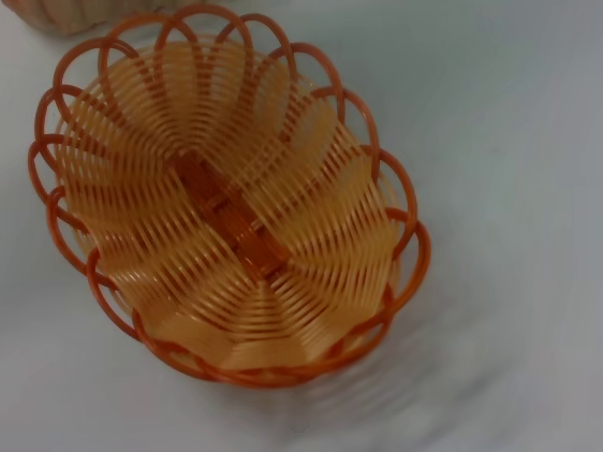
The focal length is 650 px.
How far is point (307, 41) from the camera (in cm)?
32.7
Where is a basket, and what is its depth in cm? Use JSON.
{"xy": [241, 231], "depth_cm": 26.8}
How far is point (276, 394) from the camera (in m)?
0.24
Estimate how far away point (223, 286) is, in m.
0.25
